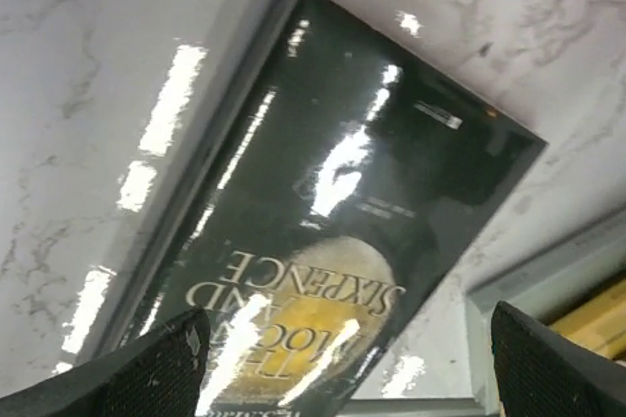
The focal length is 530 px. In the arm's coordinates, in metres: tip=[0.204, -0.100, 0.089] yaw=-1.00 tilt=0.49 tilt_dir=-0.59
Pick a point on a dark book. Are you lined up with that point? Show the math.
Dark book: at (359, 170)
Going straight down, the gripper lands at: (265, 193)
Error right in the image ≈ 0.039 m
Error up in the image ≈ 0.000 m
Image right, in the arm's axes = (cos(yaw), sin(yaw)) = (cos(-1.00), sin(-1.00)) = (0.540, -0.841)
Image up, in the arm's axes = (-sin(yaw), cos(yaw)) = (0.841, 0.540)
Move = error right × image right + error up × image up = 0.039 × (0.540, -0.841) + 0.000 × (0.841, 0.540) = (0.021, -0.033) m
New position = tip + move = (0.204, -0.100) + (0.021, -0.033) = (0.225, -0.133) m
Distance to move = √(0.021² + (-0.033)²) = 0.039 m
Lined up (within 0.02 m)? 0.039 ≥ 0.02, so no
